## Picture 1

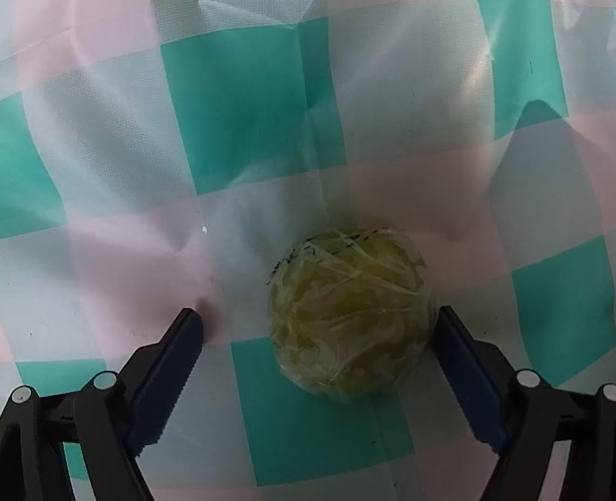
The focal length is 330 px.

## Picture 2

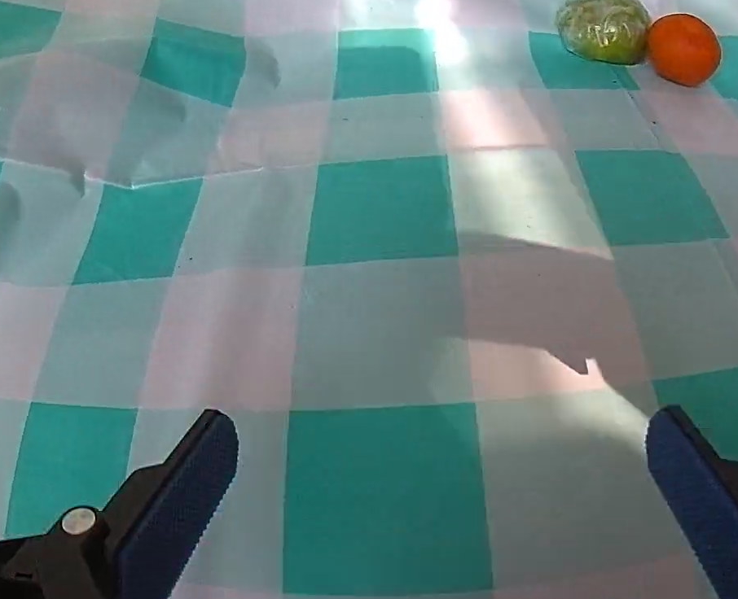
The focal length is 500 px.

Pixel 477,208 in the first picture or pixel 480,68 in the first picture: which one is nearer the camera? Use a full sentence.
Of pixel 477,208 in the first picture and pixel 480,68 in the first picture, the one in front from the camera's view is pixel 480,68 in the first picture.
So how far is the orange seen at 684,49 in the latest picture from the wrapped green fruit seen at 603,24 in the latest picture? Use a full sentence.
The distance of the orange seen at 684,49 in the latest picture from the wrapped green fruit seen at 603,24 in the latest picture is about 0.049 meters.
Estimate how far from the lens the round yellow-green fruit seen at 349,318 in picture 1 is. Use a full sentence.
In camera coordinates, the round yellow-green fruit seen at 349,318 in picture 1 has a depth of 0.090 meters.
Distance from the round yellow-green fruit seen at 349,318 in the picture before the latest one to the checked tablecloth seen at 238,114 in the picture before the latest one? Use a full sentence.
In the real scene, the checked tablecloth seen at 238,114 in the picture before the latest one and the round yellow-green fruit seen at 349,318 in the picture before the latest one are separated by 0.072 meters, point to point.
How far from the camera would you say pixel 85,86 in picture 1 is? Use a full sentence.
The distance between the lens and pixel 85,86 in picture 1 is 0.079 meters.
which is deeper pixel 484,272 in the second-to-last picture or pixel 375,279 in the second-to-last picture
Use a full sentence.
When pixel 484,272 in the second-to-last picture and pixel 375,279 in the second-to-last picture are compared by camera distance, the farther is pixel 484,272 in the second-to-last picture.
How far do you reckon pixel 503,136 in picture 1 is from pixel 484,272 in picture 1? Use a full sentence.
Measured in 3D, the distance from pixel 503,136 in picture 1 to pixel 484,272 in picture 1 is 0.054 meters.
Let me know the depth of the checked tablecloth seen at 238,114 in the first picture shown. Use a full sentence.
The z-distance from the camera to the checked tablecloth seen at 238,114 in the first picture shown is 0.100 meters.
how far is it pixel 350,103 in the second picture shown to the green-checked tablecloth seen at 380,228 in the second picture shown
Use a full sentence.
As the crow flies, pixel 350,103 in the second picture shown to the green-checked tablecloth seen at 380,228 in the second picture shown is 0.092 meters.
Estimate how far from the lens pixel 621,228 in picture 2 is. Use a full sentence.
From the lens, pixel 621,228 in picture 2 is about 0.175 meters away.
